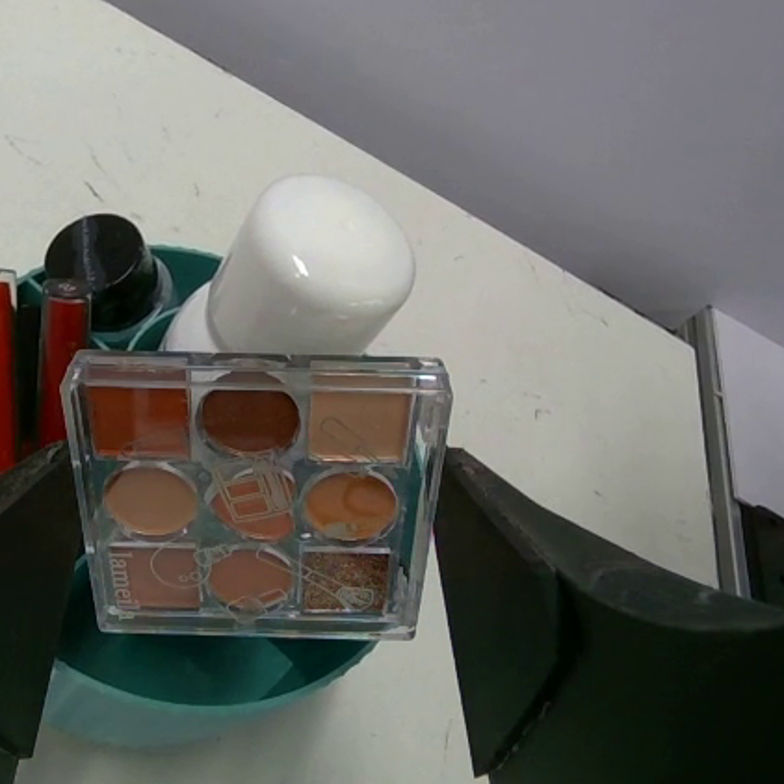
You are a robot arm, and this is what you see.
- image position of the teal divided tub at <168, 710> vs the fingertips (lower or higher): lower
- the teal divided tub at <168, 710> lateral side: left
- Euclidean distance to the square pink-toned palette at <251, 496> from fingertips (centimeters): 1
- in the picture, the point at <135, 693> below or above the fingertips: below
